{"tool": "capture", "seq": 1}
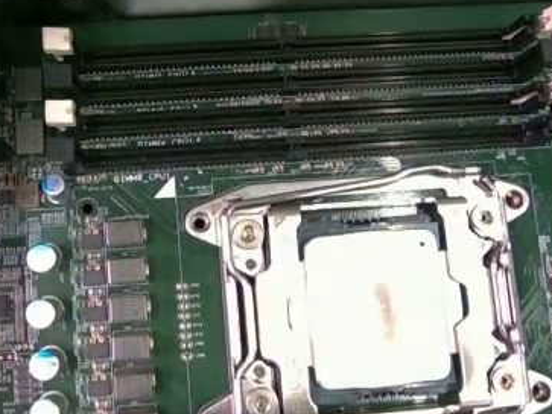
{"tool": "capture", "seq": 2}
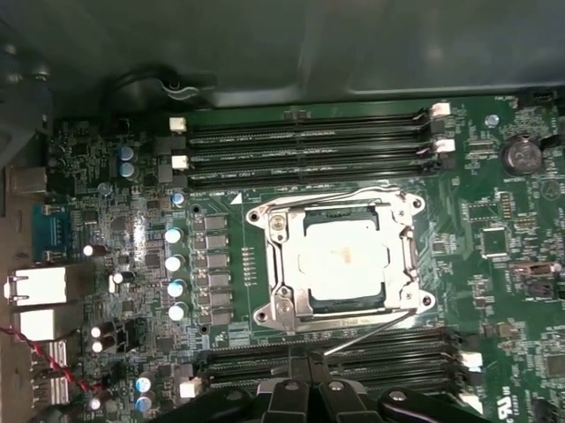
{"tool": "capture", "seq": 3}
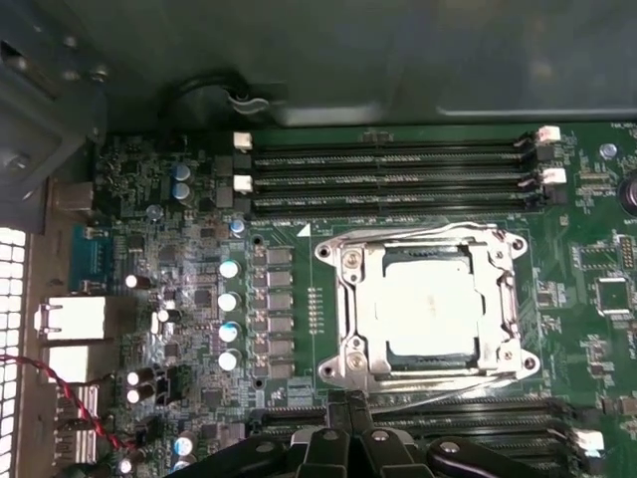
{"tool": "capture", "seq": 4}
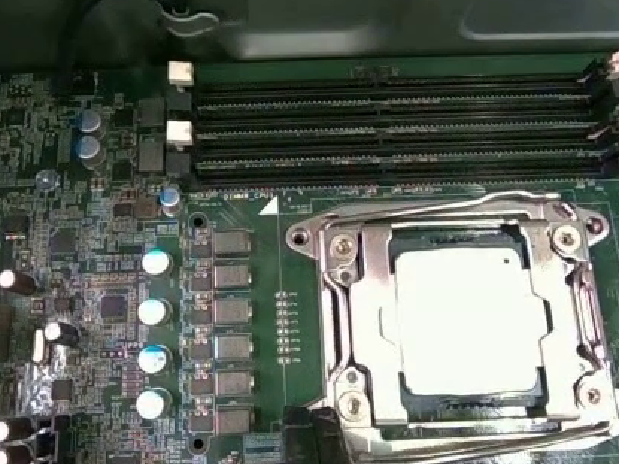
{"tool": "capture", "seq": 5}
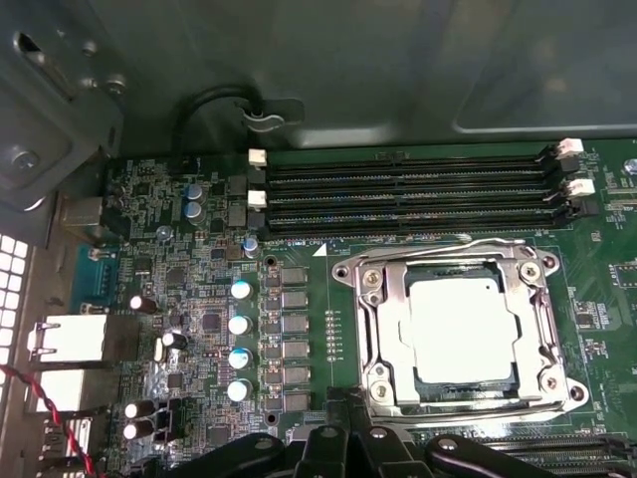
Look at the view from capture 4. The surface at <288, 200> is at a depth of 19.0cm.
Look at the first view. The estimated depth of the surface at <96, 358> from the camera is 16.3cm.
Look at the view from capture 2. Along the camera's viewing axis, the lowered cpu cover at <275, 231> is 19.3cm out.
